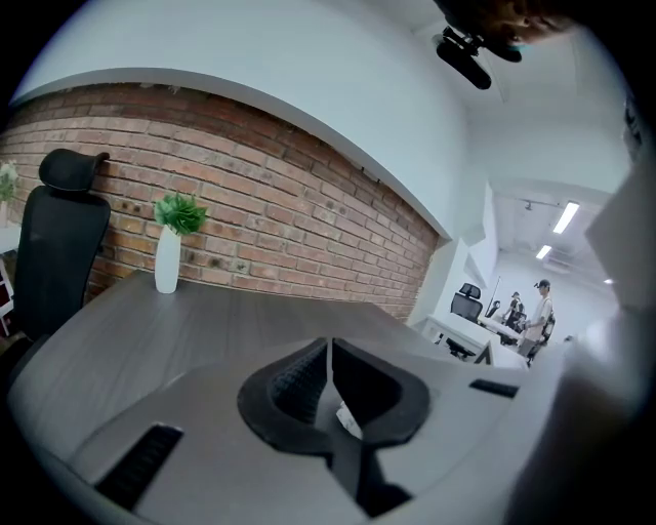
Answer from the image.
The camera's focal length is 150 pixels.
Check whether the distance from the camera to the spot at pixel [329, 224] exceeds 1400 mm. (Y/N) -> N
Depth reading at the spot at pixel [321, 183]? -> 623 mm
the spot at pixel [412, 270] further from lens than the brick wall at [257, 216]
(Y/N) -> Y
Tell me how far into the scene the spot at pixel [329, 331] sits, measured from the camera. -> 501 mm
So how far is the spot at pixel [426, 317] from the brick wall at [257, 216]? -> 1389 mm
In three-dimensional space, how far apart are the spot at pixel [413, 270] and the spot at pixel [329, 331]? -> 956 mm
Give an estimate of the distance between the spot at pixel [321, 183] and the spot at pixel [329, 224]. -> 184 mm
